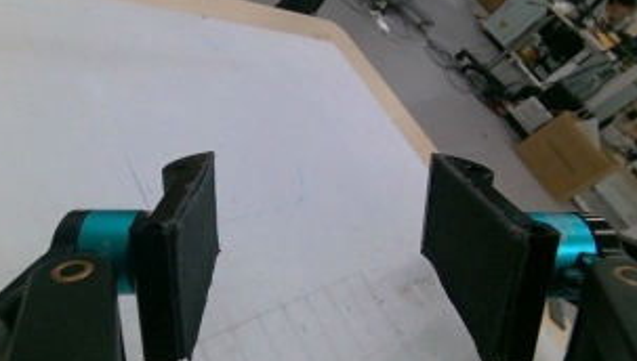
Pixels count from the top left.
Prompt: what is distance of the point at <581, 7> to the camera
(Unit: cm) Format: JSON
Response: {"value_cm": 357.2}

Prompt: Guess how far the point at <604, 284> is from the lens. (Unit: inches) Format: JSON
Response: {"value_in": 2.7}

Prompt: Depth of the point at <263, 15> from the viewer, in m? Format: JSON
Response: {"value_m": 0.529}

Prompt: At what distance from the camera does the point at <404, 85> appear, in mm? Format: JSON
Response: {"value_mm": 2592}

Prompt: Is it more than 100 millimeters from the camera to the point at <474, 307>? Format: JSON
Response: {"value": false}

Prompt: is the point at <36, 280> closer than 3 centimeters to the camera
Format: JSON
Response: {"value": false}

